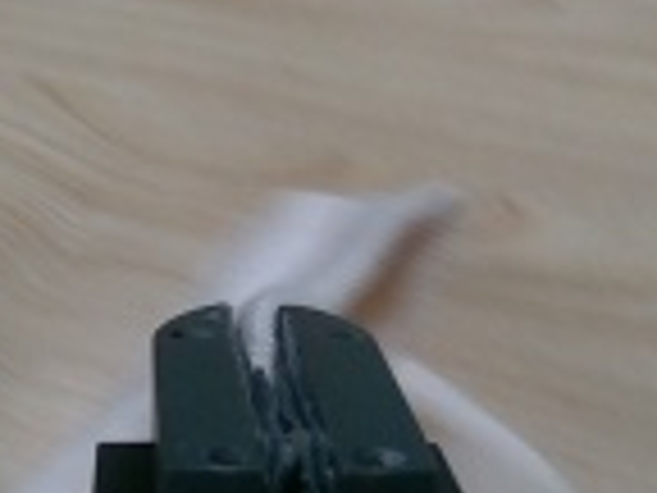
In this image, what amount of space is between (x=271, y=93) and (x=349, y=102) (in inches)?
0.79

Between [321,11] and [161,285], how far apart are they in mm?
91

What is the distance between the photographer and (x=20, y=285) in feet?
0.737

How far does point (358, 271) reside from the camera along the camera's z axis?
0.690 ft

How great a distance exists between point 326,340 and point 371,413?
0.58 inches

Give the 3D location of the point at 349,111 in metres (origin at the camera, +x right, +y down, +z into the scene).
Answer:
(0.004, -0.031, 0.241)

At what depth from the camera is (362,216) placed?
0.721 feet

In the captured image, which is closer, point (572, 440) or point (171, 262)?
point (572, 440)

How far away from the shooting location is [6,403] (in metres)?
0.204

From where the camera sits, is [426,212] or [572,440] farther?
[426,212]

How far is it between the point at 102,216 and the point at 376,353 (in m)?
0.150

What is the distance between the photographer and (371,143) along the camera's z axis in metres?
0.233

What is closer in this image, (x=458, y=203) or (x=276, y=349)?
(x=276, y=349)

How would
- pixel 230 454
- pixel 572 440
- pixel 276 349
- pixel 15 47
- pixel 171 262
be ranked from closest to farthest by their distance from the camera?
pixel 230 454
pixel 276 349
pixel 572 440
pixel 171 262
pixel 15 47

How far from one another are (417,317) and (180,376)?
116mm

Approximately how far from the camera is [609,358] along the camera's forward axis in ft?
0.623

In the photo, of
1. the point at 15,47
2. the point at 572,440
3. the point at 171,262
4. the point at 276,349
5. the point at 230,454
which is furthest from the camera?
the point at 15,47

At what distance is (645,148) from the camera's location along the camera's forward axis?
0.219 meters

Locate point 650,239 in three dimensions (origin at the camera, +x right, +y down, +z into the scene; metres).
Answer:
(0.061, -0.001, 0.205)

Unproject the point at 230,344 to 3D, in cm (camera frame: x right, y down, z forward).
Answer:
(-1.0, 1.0, 9.7)

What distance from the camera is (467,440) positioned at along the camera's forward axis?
7.18 inches

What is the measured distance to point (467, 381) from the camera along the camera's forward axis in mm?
191

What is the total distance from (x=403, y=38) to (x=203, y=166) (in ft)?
0.193
